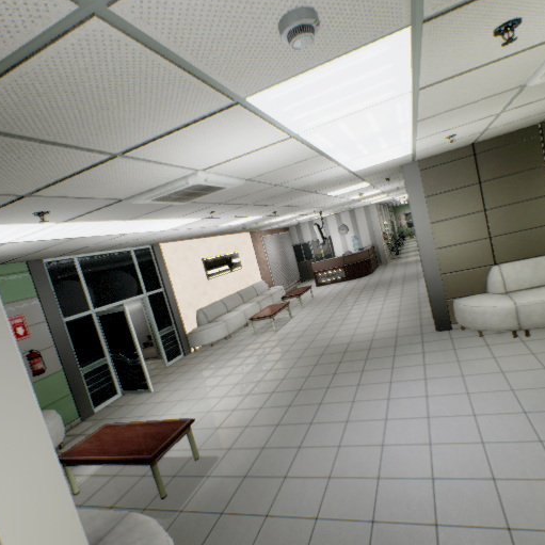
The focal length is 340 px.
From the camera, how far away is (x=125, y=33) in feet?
4.30

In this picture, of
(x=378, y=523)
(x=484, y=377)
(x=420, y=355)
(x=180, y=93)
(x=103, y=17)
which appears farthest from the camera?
(x=420, y=355)

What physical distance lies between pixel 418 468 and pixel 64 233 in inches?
203

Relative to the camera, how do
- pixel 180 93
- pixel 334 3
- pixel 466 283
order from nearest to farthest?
pixel 334 3
pixel 180 93
pixel 466 283

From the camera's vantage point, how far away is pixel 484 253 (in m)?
5.98

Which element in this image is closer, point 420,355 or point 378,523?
point 378,523

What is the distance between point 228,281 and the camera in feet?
42.4

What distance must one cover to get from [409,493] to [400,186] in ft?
31.9

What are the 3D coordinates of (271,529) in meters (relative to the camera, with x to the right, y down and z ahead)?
(0.00, 2.29, 2.99)

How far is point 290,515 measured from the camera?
3.07m

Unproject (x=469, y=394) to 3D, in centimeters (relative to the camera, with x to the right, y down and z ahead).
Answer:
(251, 155, 412)

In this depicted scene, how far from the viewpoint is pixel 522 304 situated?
514 cm

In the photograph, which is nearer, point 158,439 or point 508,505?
point 508,505

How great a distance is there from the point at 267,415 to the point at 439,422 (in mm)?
2441

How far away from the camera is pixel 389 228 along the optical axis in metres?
25.0

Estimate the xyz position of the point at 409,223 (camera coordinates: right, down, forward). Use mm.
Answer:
(14002, -4967, 34011)

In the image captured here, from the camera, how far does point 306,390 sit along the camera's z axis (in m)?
5.53

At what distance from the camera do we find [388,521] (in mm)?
2705

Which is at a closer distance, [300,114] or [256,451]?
[300,114]

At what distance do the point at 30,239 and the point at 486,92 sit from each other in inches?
218

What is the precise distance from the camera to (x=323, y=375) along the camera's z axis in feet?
19.5

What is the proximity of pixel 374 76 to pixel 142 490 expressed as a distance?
15.9 feet

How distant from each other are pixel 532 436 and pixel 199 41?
417 cm
